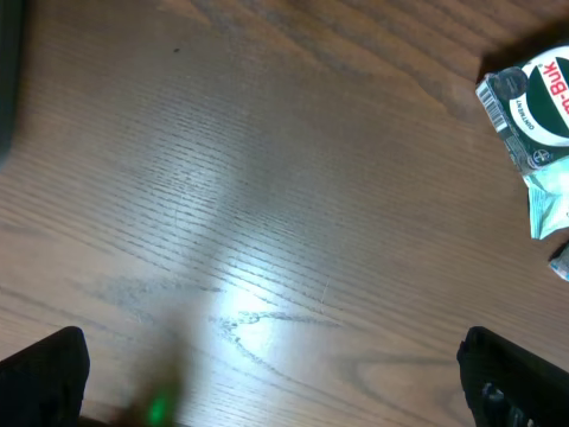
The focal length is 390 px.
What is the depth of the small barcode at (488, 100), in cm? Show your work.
True size ≈ 2.9 cm
Opposite edges: (481, 86), (502, 128)
Size in the image = √((502 - 481)² + (128 - 86)²) = 47 px
Distance from the camera = focal length × true size / size in the image = 390 × 2.9 / 47 = 24.1 cm
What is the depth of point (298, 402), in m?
0.353
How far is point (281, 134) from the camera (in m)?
0.256
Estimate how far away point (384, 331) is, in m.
0.319
